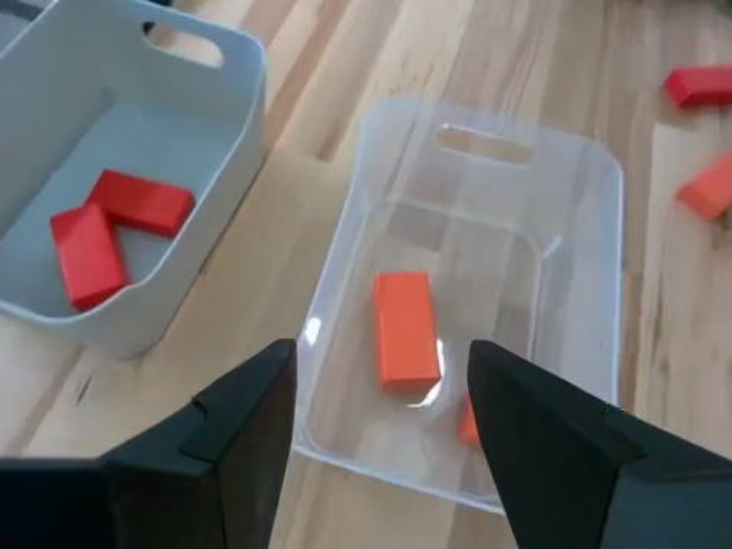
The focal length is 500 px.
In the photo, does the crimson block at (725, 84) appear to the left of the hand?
No.
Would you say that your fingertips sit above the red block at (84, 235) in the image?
No.
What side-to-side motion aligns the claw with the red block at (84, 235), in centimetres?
Left: 15.9 cm.
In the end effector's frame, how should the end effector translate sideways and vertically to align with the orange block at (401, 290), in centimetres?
Right: 1.9 cm, then down: 4.3 cm.
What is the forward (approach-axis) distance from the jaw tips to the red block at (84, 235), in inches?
6.8 in.
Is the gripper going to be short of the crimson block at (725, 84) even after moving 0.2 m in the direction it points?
Yes.
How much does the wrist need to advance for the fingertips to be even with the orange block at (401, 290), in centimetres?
15.6 cm.
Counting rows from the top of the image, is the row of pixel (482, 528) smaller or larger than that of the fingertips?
Larger.
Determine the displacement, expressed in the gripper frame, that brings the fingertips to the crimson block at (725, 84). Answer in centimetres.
Right: 28.8 cm, then up: 6.8 cm, then forward: 32.0 cm.
